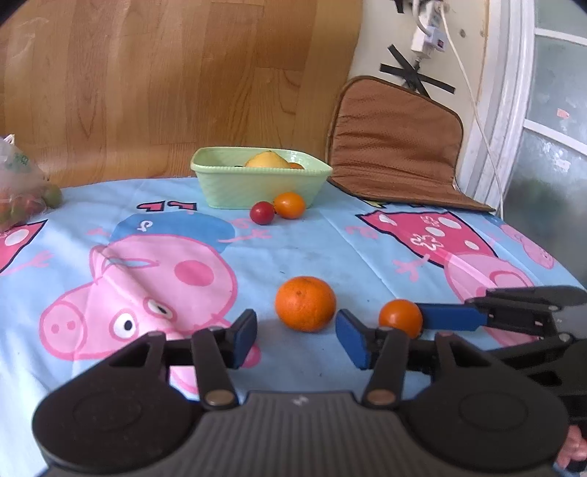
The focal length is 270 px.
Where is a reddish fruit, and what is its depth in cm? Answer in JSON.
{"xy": [261, 214], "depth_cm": 27.4}
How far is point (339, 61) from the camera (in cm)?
40.4
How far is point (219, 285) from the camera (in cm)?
19.0
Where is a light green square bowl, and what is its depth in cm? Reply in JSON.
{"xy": [229, 186], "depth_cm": 28.6}
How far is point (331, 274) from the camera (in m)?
0.22
